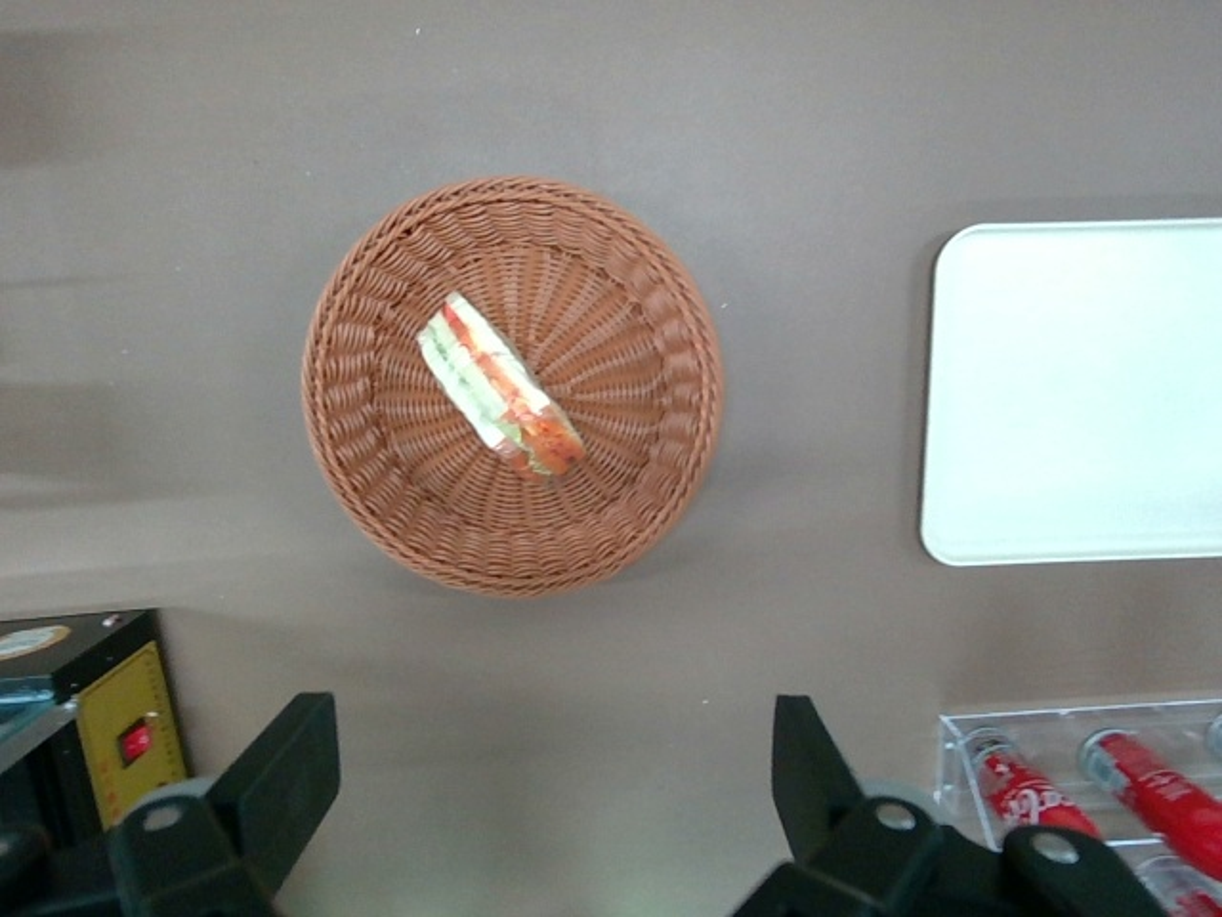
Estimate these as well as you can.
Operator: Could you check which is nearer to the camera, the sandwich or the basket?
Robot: The sandwich
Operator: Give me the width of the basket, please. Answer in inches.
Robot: 11.4 in
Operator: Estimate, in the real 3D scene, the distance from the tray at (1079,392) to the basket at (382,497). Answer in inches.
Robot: 21.4 in
